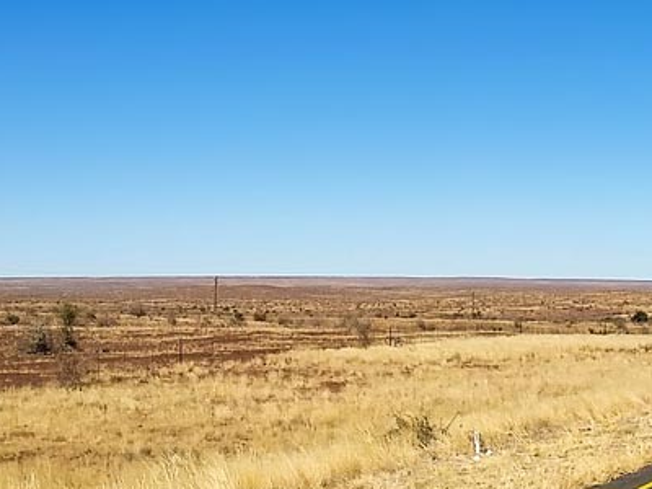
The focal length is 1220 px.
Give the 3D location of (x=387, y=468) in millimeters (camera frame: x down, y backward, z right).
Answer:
(2939, -16141, 810)

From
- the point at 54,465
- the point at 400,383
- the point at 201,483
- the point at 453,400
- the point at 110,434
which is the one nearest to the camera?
the point at 201,483

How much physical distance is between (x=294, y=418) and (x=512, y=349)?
83.8 feet

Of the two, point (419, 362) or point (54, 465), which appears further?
point (419, 362)

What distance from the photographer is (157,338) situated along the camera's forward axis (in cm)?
6678

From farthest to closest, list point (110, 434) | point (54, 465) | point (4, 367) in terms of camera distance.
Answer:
point (4, 367), point (110, 434), point (54, 465)

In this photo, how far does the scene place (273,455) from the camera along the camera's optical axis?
62.4 ft

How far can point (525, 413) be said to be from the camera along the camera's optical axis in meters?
22.7

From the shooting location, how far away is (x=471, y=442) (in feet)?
60.5

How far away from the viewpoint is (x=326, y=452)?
57.6ft

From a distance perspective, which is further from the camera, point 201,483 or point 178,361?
point 178,361

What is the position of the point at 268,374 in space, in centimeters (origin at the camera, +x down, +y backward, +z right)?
(432, -4170, -184)

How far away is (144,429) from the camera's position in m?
28.4

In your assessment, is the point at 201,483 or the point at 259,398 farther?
the point at 259,398

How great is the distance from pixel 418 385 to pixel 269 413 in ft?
27.7

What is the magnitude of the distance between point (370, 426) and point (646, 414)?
6396mm

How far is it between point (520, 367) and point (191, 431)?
67.6ft

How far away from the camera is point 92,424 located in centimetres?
2907

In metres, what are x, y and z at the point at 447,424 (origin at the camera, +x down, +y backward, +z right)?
(3.43, -23.21, 2.30)

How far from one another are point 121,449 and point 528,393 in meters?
12.4

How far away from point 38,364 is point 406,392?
17081 millimetres

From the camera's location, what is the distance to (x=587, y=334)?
229 ft

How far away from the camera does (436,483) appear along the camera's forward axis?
14.6m
